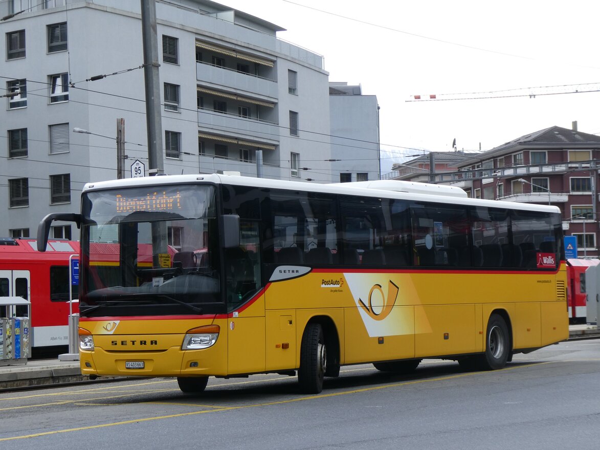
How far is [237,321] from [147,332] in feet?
3.89

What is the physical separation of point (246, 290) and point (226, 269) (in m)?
0.49

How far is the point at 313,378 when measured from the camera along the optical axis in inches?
514

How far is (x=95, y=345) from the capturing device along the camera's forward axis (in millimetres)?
12246

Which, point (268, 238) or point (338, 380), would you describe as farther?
point (338, 380)

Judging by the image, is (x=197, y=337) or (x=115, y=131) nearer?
(x=197, y=337)

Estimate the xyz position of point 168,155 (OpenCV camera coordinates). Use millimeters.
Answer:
(-7333, -3894, 51021)

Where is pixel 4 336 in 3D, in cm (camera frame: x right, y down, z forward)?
(-647, 244, 2004)

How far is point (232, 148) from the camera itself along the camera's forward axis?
5712 centimetres

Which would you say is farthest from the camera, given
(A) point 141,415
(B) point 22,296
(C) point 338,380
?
(B) point 22,296

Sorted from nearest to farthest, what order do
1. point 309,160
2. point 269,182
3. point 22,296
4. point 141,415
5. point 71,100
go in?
point 141,415
point 269,182
point 22,296
point 71,100
point 309,160

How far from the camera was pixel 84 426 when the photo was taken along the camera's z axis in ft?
32.6

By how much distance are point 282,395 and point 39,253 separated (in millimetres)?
15630

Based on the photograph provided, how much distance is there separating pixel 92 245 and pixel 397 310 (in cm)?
523

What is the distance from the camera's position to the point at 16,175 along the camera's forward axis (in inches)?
1957

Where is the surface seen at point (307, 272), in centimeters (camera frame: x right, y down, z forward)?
(10, 70, 1330)

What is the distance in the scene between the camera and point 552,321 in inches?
756

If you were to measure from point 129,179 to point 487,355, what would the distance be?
8.19 meters

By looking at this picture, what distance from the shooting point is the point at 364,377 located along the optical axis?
55.2ft

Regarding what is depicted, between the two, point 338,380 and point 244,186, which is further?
point 338,380

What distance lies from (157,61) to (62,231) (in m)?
31.0

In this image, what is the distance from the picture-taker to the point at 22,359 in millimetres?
20507

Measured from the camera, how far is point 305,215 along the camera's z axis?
1340cm
